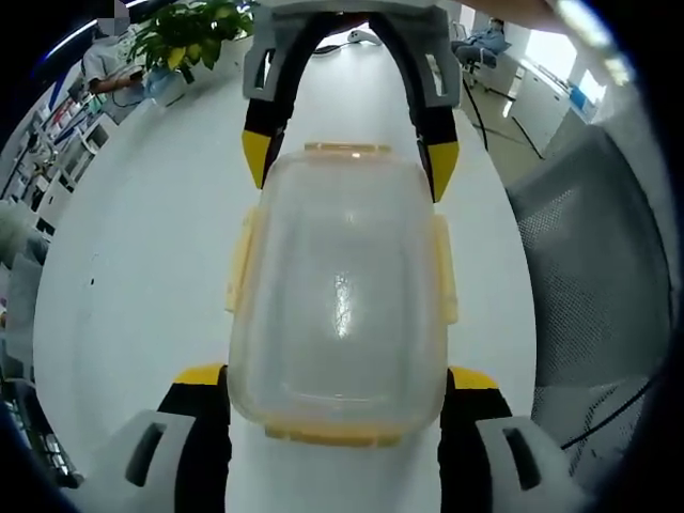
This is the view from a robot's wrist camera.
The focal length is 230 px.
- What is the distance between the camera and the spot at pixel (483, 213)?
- Roughly 8.2 inches.
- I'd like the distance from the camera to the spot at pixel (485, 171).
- Roughly 9.2 inches.
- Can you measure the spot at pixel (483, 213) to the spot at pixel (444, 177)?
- Roughly 4.9 inches.
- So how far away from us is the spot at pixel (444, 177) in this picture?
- Roughly 4.9 inches.
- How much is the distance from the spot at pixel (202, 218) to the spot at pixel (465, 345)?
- Roughly 11.3 inches.
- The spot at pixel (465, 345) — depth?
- Roughly 6.3 inches.
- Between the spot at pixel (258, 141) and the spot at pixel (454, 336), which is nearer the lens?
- The spot at pixel (258, 141).
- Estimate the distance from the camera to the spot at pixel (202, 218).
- Roughly 8.4 inches.
